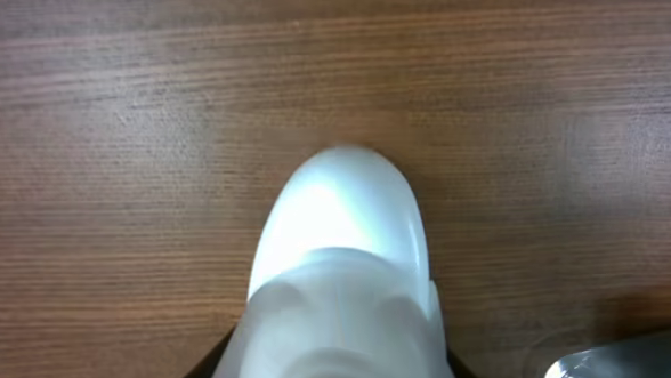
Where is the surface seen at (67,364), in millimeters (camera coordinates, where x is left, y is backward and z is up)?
(126, -173, -83)

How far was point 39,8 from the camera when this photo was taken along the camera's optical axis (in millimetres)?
150

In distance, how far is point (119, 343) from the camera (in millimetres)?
172

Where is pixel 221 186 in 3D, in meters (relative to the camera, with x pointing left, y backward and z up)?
(0.051, -0.165, 0.001)

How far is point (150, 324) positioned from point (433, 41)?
18.2 cm

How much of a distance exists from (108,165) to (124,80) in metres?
0.037

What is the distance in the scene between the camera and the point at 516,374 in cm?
18.8

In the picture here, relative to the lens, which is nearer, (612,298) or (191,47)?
(191,47)

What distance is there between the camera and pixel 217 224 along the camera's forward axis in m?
0.167

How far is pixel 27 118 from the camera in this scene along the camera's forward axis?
0.156 metres

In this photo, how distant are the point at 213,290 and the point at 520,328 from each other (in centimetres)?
15.2

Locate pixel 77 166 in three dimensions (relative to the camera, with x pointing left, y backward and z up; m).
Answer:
(0.112, -0.160, 0.010)

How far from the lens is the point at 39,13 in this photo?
0.150 meters

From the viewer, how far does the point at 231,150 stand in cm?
16.3

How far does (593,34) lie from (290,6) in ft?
0.447

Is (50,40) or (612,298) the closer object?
(50,40)

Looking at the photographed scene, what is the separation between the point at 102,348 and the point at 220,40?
15.1cm

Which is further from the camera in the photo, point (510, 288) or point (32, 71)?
point (510, 288)

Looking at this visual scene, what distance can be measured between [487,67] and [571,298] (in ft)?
0.398

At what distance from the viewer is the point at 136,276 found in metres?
0.169

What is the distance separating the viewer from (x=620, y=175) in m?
0.176
